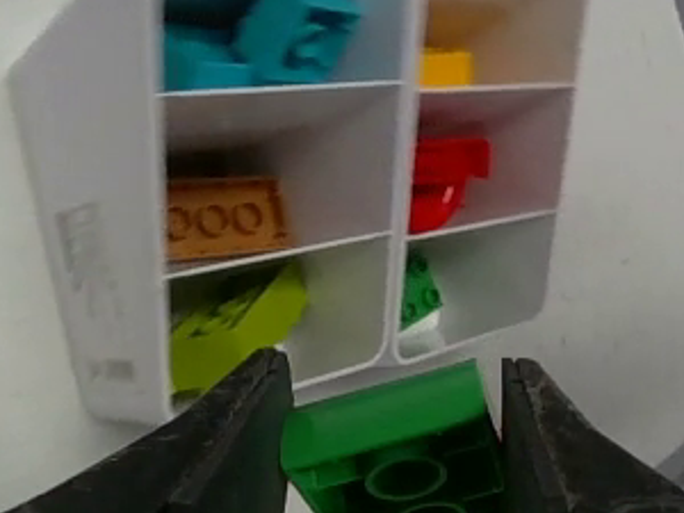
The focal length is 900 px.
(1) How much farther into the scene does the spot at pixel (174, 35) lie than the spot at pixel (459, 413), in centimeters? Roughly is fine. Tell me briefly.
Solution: It's 19 centimetres deeper.
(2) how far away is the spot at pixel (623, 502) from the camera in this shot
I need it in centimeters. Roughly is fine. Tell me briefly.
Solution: Its depth is about 8 centimetres.
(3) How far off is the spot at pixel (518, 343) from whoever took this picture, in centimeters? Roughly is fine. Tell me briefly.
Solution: Close to 49 centimetres.
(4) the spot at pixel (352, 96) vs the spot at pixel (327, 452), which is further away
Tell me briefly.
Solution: The spot at pixel (352, 96) is further away.
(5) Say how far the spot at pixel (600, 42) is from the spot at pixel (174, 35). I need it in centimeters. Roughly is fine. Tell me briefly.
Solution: About 35 centimetres.
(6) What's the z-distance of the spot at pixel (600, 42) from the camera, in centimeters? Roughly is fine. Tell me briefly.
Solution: The spot at pixel (600, 42) sits about 58 centimetres away.
